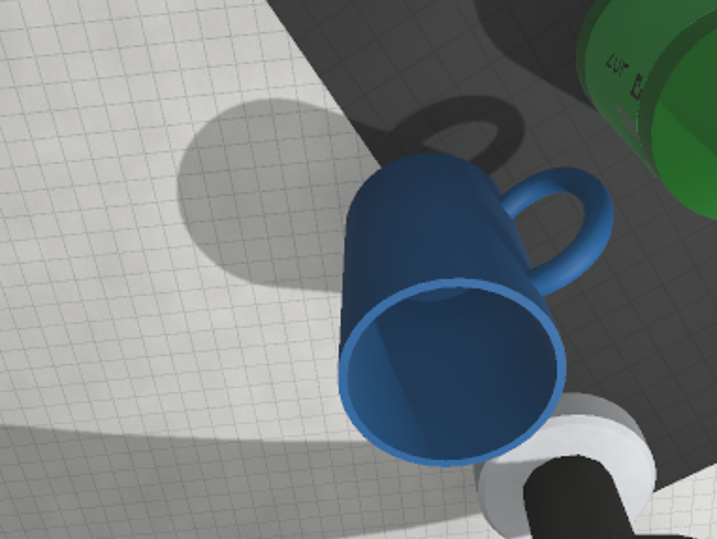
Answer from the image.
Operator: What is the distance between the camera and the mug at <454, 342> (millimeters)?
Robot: Maybe 333 mm.
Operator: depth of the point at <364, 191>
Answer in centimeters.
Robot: Somewhere near 33.2 cm.
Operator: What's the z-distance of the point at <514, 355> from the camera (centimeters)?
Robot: Approximately 29.9 cm.
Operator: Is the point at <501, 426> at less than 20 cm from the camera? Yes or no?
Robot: No
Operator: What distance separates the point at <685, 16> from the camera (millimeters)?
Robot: It's roughly 234 mm from the lens.
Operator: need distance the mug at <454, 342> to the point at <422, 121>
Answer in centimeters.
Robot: Best guess: 9.3 cm.
